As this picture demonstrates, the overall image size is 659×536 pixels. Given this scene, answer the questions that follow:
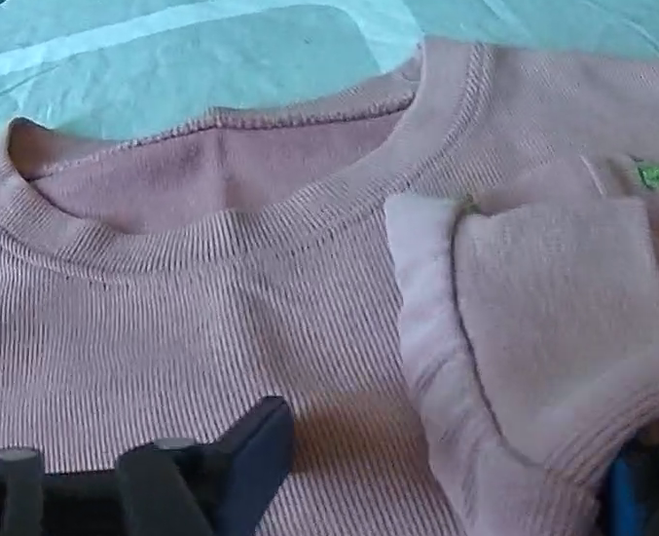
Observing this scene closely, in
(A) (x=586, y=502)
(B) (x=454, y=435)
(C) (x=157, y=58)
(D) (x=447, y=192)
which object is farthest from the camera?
(C) (x=157, y=58)

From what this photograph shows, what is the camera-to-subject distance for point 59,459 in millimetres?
164

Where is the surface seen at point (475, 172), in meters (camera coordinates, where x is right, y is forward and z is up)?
(0.046, 0.223, 0.030)

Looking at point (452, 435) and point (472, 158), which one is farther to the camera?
point (472, 158)

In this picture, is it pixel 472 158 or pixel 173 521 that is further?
pixel 472 158

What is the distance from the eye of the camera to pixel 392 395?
0.168 m

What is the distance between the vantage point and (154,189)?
234 mm

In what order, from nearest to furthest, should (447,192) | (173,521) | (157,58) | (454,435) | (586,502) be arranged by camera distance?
(173,521) → (586,502) → (454,435) → (447,192) → (157,58)

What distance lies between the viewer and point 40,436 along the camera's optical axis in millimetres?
170

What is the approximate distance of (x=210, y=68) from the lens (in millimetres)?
294

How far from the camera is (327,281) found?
0.640ft

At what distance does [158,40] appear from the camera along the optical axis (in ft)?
1.032

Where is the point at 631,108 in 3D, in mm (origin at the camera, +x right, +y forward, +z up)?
(107, 240, 57)

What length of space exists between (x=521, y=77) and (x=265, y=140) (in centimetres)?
9.6

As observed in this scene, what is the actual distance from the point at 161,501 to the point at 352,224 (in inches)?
5.29

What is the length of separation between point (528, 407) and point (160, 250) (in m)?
0.124

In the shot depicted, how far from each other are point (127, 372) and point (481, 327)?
9.0 cm

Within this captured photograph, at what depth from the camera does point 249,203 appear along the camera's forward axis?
0.228m

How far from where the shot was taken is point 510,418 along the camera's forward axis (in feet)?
0.430

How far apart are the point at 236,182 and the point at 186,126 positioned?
2.8 centimetres

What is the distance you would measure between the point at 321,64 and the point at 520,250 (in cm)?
15.2

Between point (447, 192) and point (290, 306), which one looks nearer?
point (290, 306)

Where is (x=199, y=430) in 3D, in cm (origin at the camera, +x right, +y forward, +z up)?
(-3.1, 16.7, -3.8)
